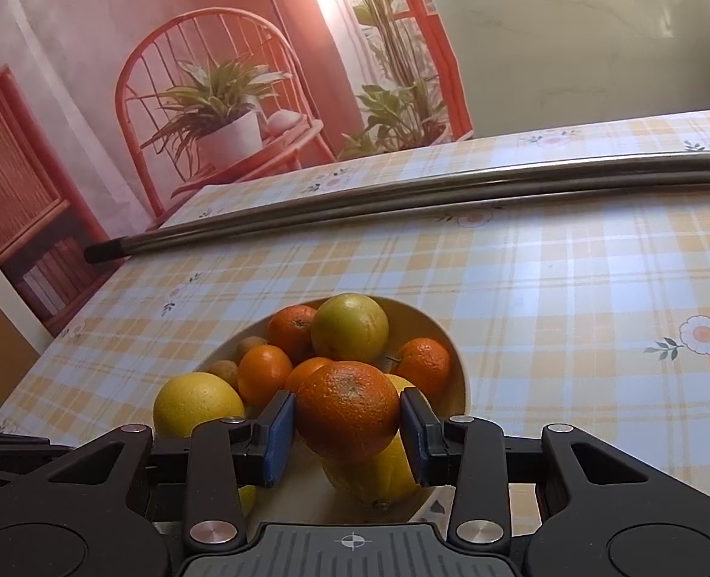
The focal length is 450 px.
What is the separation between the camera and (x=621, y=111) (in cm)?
118.7

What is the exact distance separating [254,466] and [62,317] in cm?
83.8

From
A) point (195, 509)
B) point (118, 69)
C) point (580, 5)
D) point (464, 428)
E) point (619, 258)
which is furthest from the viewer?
point (580, 5)

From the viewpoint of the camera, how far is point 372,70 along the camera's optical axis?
3.362 ft

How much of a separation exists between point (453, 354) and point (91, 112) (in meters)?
0.776

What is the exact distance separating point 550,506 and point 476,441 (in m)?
0.021

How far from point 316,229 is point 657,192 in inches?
12.93

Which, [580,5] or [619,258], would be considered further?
[580,5]

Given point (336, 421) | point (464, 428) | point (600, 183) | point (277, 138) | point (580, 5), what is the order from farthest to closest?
point (580, 5) → point (277, 138) → point (600, 183) → point (336, 421) → point (464, 428)

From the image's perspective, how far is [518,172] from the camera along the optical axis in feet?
1.171

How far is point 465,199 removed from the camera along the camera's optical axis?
1.264 ft

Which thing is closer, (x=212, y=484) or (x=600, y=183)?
(x=212, y=484)

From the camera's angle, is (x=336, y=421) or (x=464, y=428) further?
(x=336, y=421)

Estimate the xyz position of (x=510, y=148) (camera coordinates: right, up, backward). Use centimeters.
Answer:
(17.1, 15.4, -46.1)

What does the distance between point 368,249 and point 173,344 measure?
0.646ft

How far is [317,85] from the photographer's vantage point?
951mm

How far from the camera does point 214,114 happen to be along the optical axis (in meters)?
0.826

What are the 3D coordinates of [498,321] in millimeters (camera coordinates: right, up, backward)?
(90, -21, -274)

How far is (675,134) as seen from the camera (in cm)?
36.6

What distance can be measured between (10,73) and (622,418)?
0.924 meters

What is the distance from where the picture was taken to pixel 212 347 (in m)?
0.364

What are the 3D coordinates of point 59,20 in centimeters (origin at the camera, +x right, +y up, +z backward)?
(-52.7, 48.4, -57.6)

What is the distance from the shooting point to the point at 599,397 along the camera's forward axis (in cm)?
20.4
